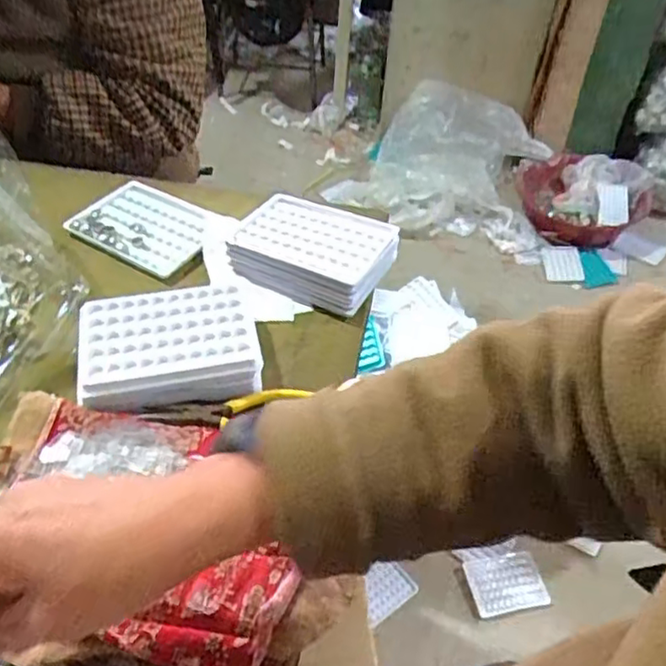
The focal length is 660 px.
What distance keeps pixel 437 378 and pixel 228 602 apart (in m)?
0.18

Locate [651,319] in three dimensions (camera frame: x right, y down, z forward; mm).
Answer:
(130, -6, 268)

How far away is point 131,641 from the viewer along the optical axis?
1.145 feet

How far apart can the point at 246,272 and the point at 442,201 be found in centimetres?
135.3

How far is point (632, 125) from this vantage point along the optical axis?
1793 millimetres

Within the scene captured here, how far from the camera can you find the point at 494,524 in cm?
30.9

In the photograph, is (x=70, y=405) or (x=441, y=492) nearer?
(x=441, y=492)

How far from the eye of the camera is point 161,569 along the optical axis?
0.28 meters

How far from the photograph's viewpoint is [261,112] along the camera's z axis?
86.38 inches

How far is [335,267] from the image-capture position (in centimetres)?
54.0

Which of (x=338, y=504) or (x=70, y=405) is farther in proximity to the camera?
(x=70, y=405)

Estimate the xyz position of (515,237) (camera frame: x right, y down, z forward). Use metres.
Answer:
(0.496, -0.260, 1.782)

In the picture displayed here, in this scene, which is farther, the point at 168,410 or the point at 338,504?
the point at 168,410

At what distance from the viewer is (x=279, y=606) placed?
14.33 inches

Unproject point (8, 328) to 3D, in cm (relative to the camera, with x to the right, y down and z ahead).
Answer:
(-25.4, -0.4, 51.3)

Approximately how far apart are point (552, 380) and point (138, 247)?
0.42 metres

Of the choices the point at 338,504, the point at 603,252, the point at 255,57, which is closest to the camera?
the point at 338,504

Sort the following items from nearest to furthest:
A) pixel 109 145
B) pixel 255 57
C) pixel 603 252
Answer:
pixel 109 145, pixel 603 252, pixel 255 57

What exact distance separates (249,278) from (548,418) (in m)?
0.34

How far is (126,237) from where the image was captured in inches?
23.75

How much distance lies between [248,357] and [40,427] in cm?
14.5

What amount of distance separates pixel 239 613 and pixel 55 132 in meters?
0.62

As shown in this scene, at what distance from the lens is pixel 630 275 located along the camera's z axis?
1.75m
